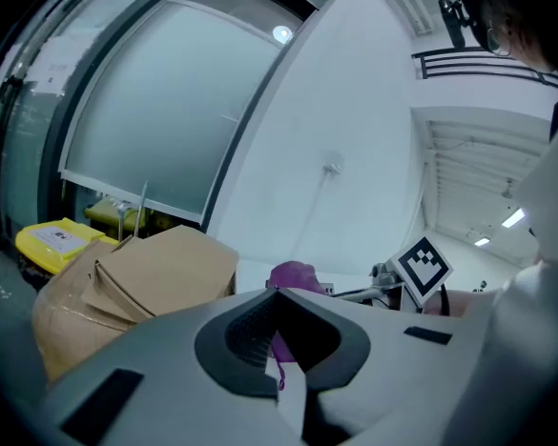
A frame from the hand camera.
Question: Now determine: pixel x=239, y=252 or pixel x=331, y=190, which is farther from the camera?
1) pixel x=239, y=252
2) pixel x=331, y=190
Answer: 2

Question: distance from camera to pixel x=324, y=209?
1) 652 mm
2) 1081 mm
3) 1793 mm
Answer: 1

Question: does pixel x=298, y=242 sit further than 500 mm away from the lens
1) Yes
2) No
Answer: 1

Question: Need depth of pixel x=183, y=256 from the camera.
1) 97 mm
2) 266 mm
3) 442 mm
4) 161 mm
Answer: 2

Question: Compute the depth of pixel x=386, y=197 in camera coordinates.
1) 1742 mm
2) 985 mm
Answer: 2

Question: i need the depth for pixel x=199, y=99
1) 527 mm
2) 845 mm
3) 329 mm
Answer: 1

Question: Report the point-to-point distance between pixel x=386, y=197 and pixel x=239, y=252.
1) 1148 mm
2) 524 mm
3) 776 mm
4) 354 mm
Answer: 1

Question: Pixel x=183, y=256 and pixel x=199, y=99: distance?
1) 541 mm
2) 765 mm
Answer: 2

